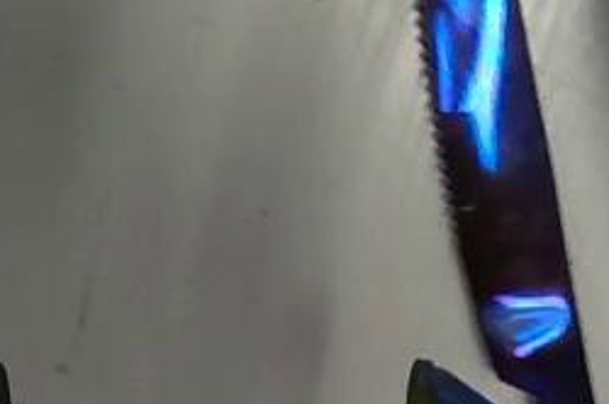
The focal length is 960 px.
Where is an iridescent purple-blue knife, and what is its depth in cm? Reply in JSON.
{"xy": [495, 156], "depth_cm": 17.9}
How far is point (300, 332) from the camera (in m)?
0.19
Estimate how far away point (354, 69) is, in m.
0.17
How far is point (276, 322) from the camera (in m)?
0.19
